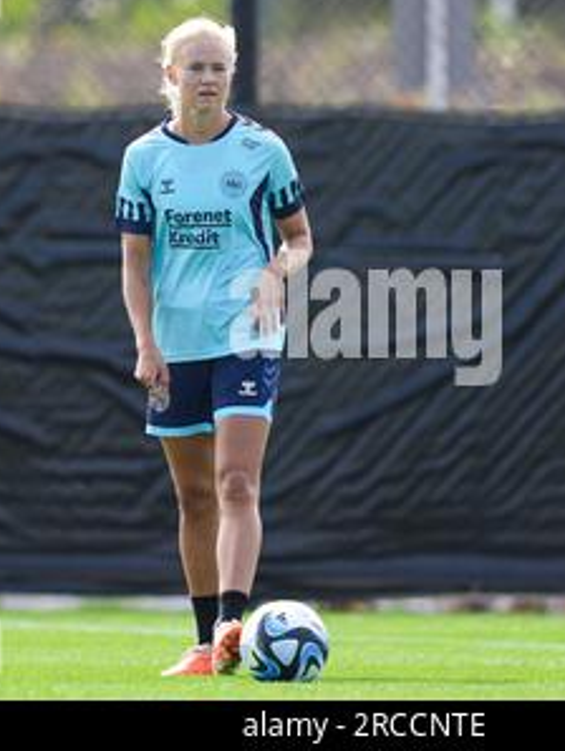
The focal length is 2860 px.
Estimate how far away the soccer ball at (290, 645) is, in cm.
893.0
